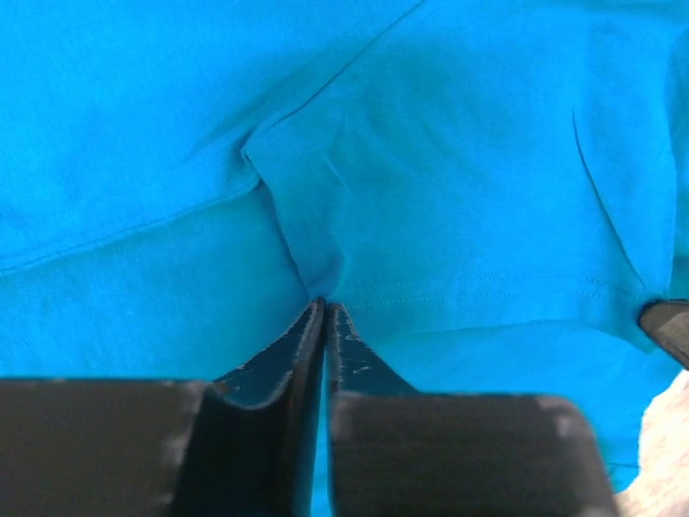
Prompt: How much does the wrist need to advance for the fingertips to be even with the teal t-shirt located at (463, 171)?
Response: About 44 millimetres

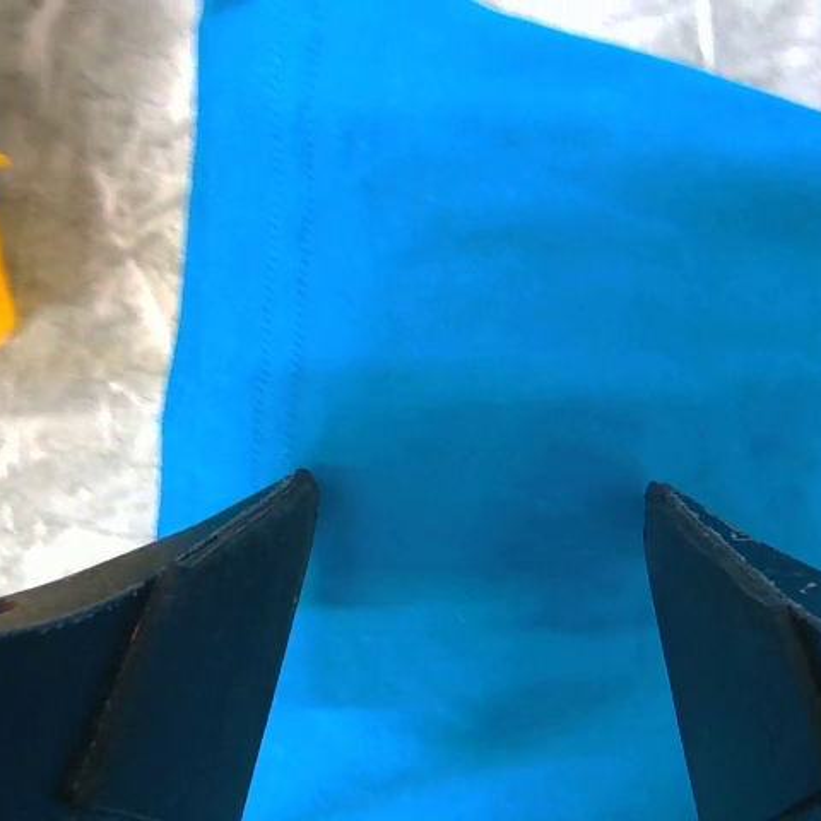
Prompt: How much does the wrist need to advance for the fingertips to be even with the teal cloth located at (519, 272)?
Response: About 35 millimetres

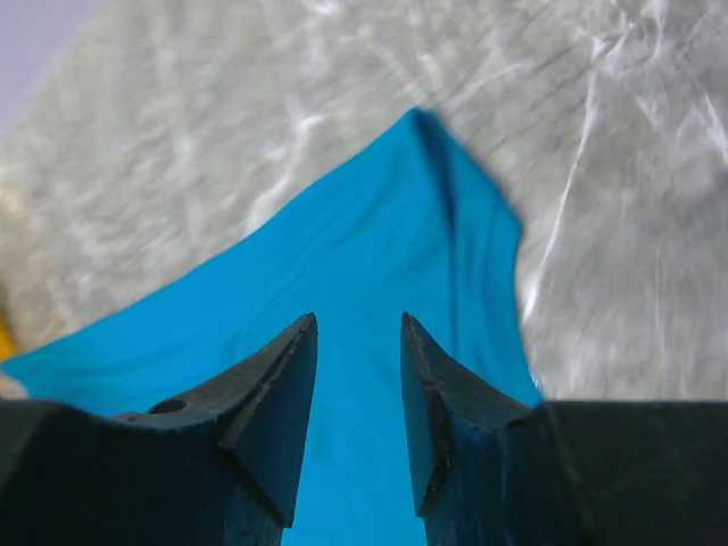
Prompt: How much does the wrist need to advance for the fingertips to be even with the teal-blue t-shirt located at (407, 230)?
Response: About 104 millimetres

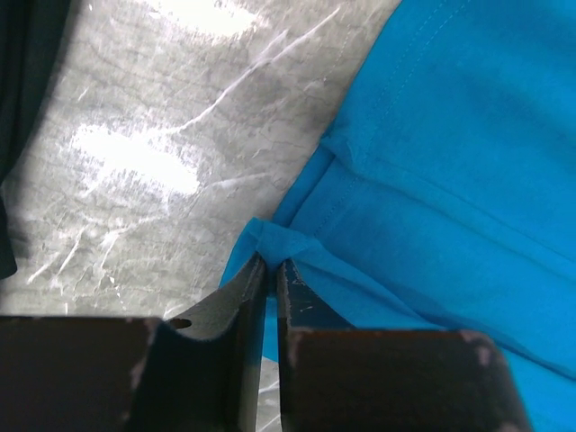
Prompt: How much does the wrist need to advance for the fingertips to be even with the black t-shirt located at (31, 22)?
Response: About 43 millimetres

